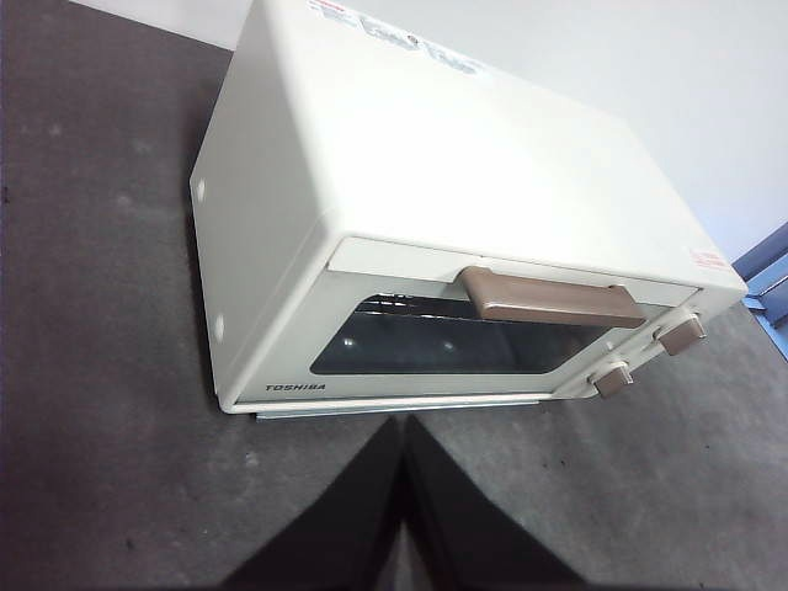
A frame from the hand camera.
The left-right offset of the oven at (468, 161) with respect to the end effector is 0.037 metres right.
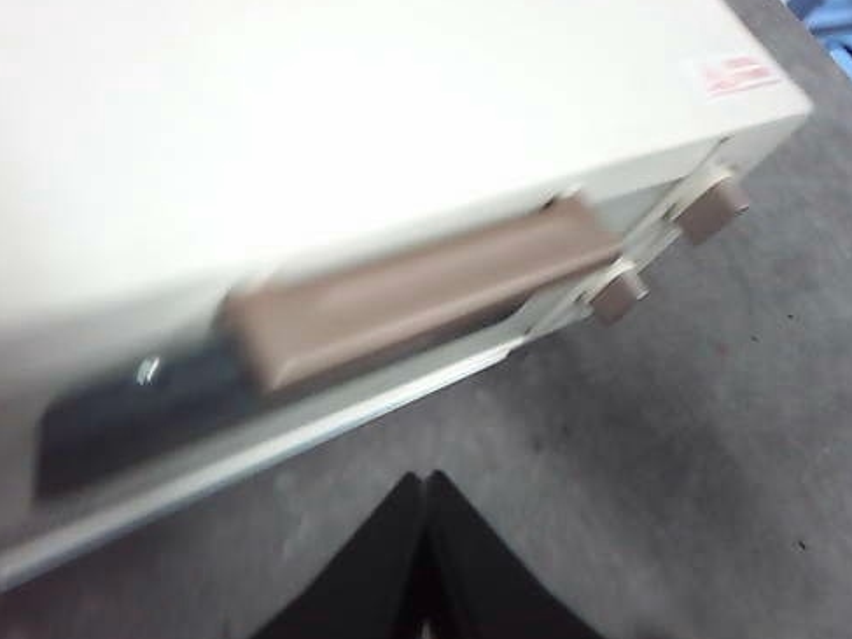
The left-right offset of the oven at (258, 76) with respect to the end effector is 0.048 metres left.
